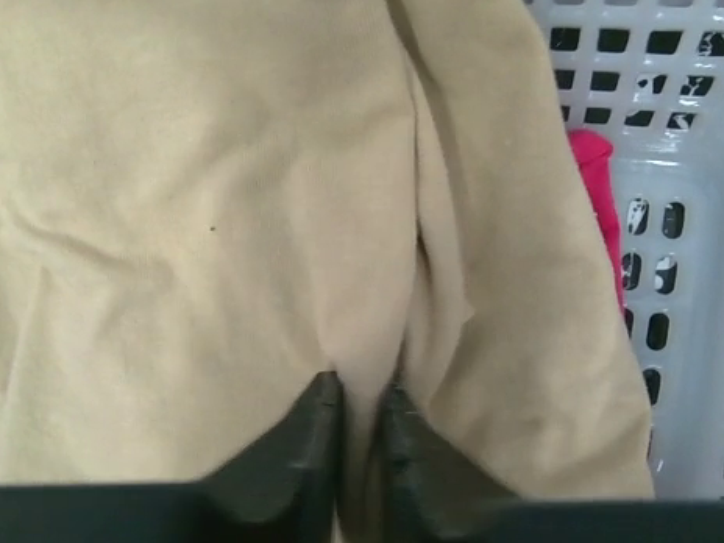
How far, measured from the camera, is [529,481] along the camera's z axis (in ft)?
0.48

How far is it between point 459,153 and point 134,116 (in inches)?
2.92

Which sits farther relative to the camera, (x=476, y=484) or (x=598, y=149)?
(x=598, y=149)

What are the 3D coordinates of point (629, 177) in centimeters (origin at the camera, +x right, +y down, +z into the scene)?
(7.7, -2.7, 17.6)

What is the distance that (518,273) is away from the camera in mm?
145

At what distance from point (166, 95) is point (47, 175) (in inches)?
1.50

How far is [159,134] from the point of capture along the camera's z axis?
14.1cm

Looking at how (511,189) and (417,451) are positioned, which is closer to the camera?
(417,451)

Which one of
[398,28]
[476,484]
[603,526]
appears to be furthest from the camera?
[398,28]

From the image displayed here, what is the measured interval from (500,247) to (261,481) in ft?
0.28

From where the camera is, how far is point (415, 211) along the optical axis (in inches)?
5.30

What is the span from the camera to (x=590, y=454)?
14.6 cm

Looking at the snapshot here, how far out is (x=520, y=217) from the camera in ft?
0.47

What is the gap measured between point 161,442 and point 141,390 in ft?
0.05

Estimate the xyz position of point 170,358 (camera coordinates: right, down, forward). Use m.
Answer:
(-0.048, 0.022, 0.151)

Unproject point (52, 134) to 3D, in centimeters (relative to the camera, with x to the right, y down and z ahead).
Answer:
(-7.3, -3.2, 14.6)

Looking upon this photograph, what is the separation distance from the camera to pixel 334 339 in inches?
5.49

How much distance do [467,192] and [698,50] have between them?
0.06 m

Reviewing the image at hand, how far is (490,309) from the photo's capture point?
147 mm

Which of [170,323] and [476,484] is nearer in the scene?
[476,484]

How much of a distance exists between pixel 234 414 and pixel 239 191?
0.05 meters

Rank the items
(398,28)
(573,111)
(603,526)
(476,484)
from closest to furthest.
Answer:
(603,526)
(476,484)
(398,28)
(573,111)

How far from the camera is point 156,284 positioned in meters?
0.15
